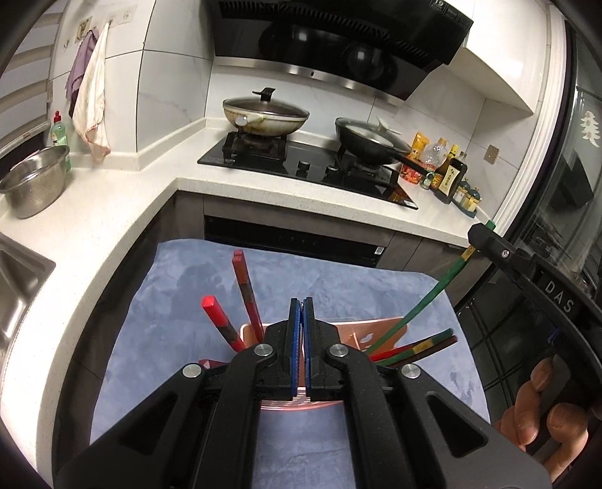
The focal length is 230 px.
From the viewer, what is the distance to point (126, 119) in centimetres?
42.7

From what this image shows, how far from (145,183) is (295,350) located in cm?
60.0

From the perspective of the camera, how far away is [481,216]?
0.93 metres

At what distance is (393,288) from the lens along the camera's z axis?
491 mm

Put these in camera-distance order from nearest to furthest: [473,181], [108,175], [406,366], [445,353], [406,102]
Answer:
[406,366], [445,353], [108,175], [406,102], [473,181]

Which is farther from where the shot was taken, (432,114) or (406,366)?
(432,114)

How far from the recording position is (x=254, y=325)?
196 millimetres

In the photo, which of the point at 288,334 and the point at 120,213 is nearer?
the point at 288,334

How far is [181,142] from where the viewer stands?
745 mm

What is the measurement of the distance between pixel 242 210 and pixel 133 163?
0.37 m

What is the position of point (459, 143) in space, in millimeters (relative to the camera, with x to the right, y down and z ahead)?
(925, -592, 1030)

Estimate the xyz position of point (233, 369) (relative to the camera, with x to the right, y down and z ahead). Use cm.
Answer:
(-2.4, 4.3, 6.9)

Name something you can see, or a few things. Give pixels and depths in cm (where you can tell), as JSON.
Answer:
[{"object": "steel bowl", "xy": [34, 181]}, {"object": "black pan", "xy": [369, 143], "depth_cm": 71.7}, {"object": "lidded wok", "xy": [265, 117], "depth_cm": 63.6}, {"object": "white counter", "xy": [87, 226]}, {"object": "pink utensil holder", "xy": [361, 333], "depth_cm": 24.9}, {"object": "glass door", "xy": [557, 211]}]

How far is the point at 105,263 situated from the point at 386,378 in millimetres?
426

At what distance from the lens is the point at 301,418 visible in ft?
0.83

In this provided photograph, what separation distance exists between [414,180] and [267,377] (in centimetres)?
114.6

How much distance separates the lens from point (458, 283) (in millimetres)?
895

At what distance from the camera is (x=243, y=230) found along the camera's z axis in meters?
0.69
